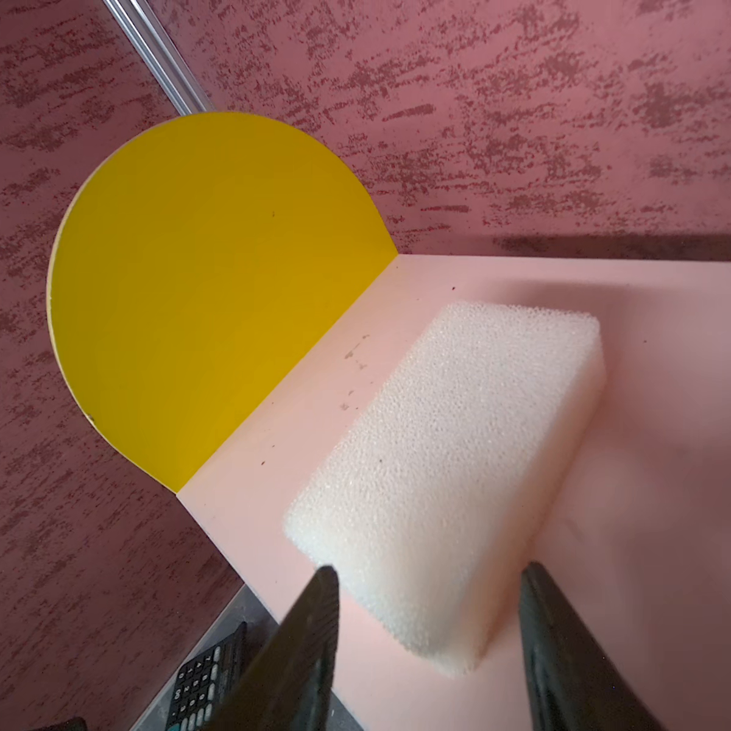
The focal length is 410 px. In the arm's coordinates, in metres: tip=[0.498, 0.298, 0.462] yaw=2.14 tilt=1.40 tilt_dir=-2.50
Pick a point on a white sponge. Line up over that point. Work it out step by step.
White sponge: at (419, 508)
Going straight down, the gripper lands at: (436, 612)
Gap right in the image ~ -0.003 m
Gap up in the image ~ 0.027 m
Image right, in the arm's axes = (cos(yaw), sin(yaw)) = (cos(2.14), sin(2.14)) = (-0.539, 0.842)
Image up, in the arm's axes = (-sin(yaw), cos(yaw)) = (-0.842, -0.539)
Move = gap right * image right + gap up * image up = -0.003 * (-0.539, 0.842) + 0.027 * (-0.842, -0.539) = (-0.021, -0.017) m
New position = tip + move = (0.498, 0.298) + (-0.021, -0.017) = (0.477, 0.281) m
Distance to move = sqrt((-0.021)**2 + (-0.017)**2) = 0.027 m
Lined up before the move (within 0.02 m)? 0.027 >= 0.02, so no
